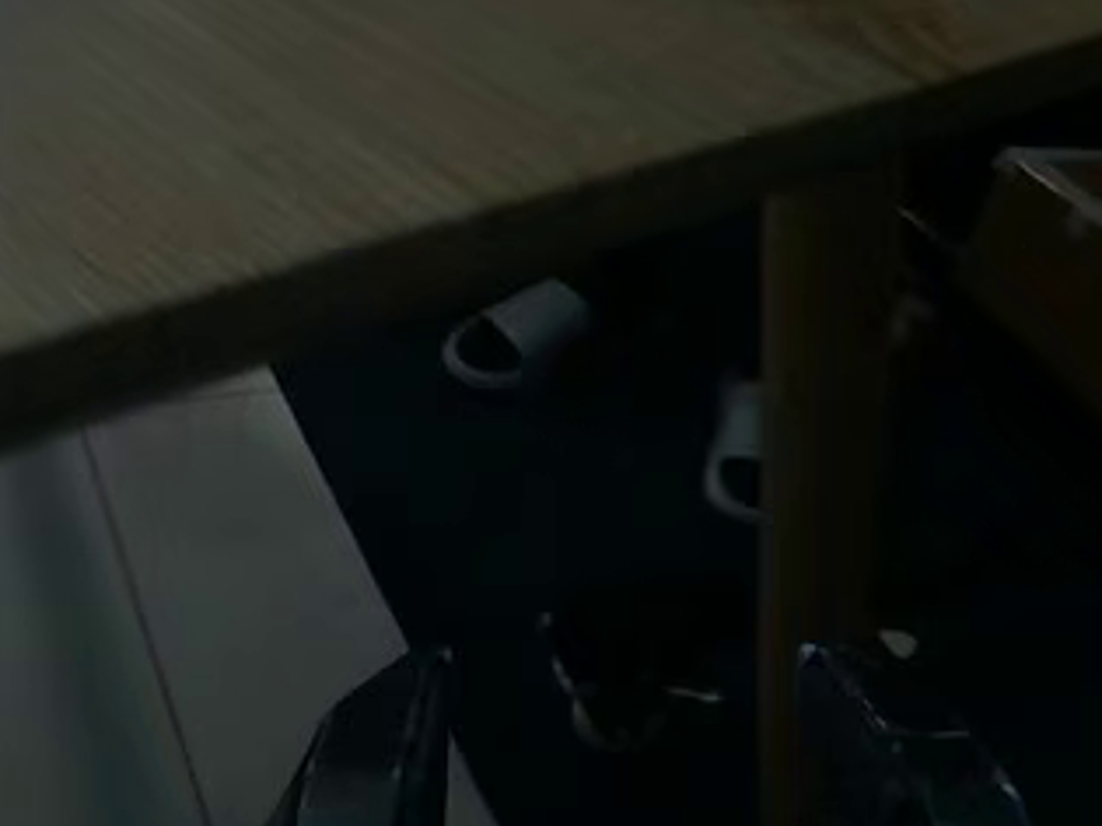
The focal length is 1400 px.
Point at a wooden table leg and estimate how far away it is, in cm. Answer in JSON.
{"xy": [837, 229], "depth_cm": 48.0}
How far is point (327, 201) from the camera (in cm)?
17.6
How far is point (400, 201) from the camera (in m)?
0.18
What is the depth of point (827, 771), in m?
0.10
